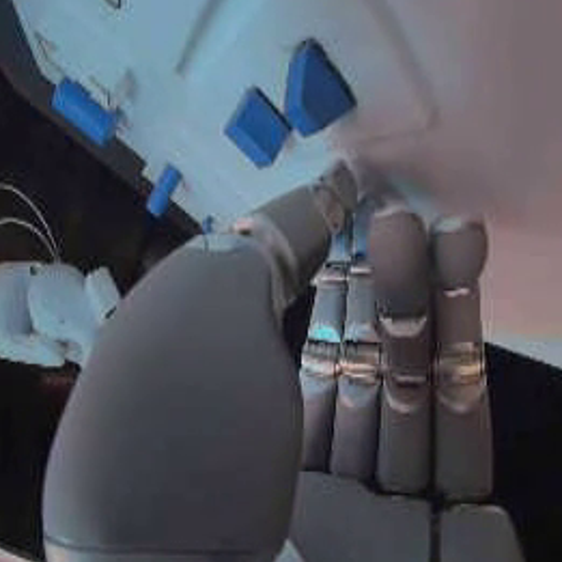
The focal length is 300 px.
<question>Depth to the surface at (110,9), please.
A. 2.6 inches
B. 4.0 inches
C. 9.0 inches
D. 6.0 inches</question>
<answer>B.</answer>
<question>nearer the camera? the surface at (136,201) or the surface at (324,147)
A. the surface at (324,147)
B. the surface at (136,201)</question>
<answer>A.</answer>
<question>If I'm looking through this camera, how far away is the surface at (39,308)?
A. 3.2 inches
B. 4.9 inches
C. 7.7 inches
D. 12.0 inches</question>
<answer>D.</answer>
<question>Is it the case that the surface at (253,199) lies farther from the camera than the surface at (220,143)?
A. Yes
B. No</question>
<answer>A.</answer>
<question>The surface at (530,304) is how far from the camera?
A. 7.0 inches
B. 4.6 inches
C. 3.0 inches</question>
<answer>B.</answer>
